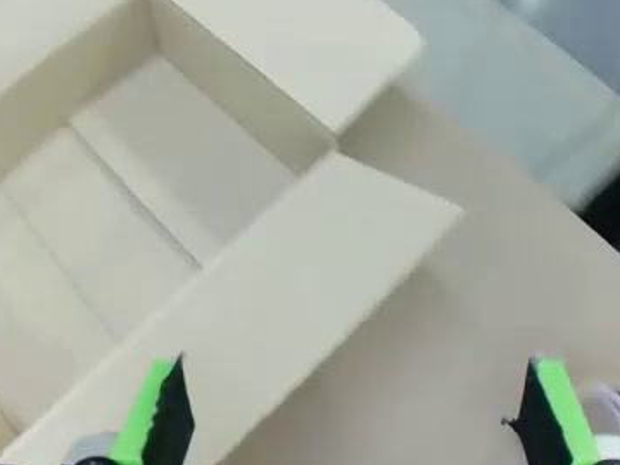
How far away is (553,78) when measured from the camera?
5.533ft

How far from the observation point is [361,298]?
0.360 meters

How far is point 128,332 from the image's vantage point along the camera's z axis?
0.508 meters

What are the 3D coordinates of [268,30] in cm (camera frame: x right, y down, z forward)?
(-3.5, -16.9, 49.6)

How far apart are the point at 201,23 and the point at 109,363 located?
0.292m

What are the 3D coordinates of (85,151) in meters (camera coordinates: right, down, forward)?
(-0.220, -0.078, 0.573)

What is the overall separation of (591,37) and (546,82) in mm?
286

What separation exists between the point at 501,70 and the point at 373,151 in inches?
50.25

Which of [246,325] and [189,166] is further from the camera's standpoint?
[189,166]

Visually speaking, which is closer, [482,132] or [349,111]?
[349,111]

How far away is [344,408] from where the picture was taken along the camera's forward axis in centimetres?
48.9

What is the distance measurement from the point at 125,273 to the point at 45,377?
0.382 ft

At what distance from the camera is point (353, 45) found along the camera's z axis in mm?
484

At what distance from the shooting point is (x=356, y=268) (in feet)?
1.241

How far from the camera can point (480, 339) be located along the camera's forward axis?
20.19 inches

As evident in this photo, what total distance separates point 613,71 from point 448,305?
1.542m

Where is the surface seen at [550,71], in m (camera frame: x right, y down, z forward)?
(0.716, -0.474, 1.697)

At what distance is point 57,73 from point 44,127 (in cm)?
6.2

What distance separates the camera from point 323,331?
35.6 cm

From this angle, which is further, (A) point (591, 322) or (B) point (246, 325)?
(A) point (591, 322)

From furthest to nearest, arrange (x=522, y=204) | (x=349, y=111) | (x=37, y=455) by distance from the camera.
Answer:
1. (x=522, y=204)
2. (x=349, y=111)
3. (x=37, y=455)

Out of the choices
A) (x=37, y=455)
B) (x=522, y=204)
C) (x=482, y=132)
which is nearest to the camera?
(x=37, y=455)

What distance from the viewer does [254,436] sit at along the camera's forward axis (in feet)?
1.572
